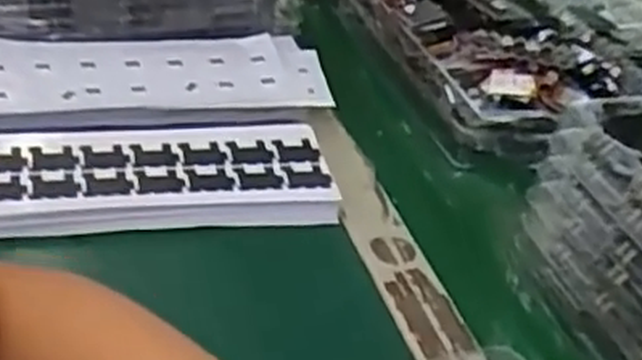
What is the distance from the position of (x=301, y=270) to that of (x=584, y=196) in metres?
0.176

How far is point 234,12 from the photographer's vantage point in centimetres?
73.9

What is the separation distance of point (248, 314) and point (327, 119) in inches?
6.82

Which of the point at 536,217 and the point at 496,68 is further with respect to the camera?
the point at 496,68

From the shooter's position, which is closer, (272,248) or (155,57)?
(272,248)

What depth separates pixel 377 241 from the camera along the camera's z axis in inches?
22.96

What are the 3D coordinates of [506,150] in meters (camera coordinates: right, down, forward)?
(0.140, -0.022, 0.695)

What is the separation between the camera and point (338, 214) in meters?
0.592

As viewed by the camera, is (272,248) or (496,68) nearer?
(272,248)

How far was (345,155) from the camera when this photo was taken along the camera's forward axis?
25.70 inches

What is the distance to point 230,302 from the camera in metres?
0.566

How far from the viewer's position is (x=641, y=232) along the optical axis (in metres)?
0.494

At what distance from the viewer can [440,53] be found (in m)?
0.776

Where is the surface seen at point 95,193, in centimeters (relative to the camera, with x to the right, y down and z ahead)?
(-14.1, 0.9, 55.9)

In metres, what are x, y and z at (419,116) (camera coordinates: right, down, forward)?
(0.083, -0.054, 0.776)

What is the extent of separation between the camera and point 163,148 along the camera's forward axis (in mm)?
620

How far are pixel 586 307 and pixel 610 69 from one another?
0.287 meters

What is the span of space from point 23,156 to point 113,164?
0.196 feet

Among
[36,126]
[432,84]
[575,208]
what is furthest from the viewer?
[432,84]

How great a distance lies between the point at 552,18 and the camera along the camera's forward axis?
809 mm

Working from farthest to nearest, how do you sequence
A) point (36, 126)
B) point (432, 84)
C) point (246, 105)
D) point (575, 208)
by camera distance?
1. point (432, 84)
2. point (246, 105)
3. point (36, 126)
4. point (575, 208)

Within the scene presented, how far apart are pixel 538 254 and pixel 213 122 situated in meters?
0.246

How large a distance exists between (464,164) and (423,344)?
0.213m
